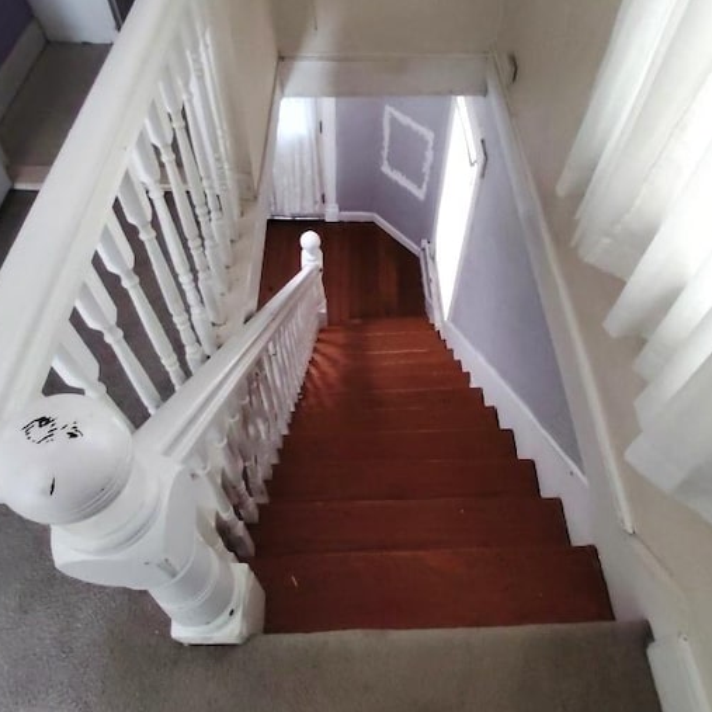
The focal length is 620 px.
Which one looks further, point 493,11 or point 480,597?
point 493,11

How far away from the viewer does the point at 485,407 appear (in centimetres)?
274

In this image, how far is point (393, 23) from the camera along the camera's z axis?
2336 millimetres

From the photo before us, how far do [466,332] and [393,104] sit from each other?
69.3 inches

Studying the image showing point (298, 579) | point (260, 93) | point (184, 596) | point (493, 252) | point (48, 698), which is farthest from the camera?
point (493, 252)

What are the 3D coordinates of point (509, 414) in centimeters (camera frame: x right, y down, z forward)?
(62, 24, 249)

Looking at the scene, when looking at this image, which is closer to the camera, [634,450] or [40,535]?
[634,450]

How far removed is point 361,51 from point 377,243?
265 cm

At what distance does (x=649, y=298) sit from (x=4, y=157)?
2.20 m

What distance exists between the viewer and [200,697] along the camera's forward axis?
1135 mm

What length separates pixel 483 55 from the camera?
244 cm

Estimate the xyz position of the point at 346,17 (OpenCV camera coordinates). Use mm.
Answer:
(-36, -1290, 2305)

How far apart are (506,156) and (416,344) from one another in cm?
169

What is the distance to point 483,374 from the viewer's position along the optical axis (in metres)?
2.93

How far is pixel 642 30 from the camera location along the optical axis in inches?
38.6

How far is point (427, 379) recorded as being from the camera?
306 centimetres

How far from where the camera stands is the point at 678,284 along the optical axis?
96 centimetres

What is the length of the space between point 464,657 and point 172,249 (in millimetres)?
1002

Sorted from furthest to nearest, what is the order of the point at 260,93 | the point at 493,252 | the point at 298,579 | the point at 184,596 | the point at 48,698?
the point at 493,252, the point at 260,93, the point at 298,579, the point at 48,698, the point at 184,596

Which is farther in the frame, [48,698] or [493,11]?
[493,11]

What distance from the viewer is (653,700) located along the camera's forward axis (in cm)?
114

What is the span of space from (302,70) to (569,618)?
85.5 inches

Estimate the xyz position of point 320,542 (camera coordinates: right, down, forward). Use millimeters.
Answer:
(-88, 478, 1613)
